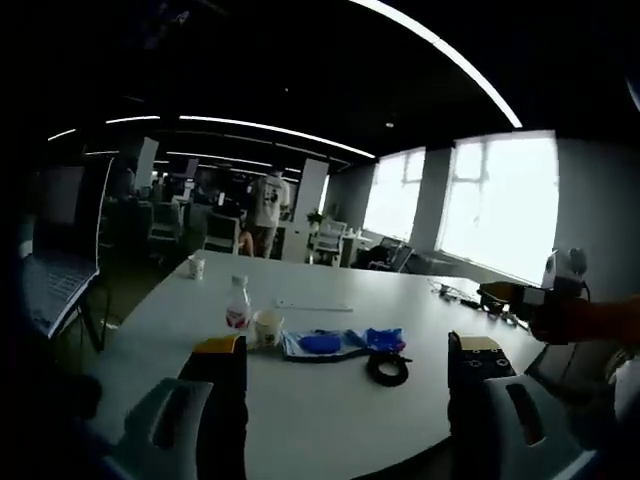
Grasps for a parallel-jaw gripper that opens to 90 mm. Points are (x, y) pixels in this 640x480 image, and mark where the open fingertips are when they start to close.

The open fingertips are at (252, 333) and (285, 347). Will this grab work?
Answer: No

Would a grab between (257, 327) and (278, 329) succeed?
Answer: No

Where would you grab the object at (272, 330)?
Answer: [[249, 326], [286, 330]]

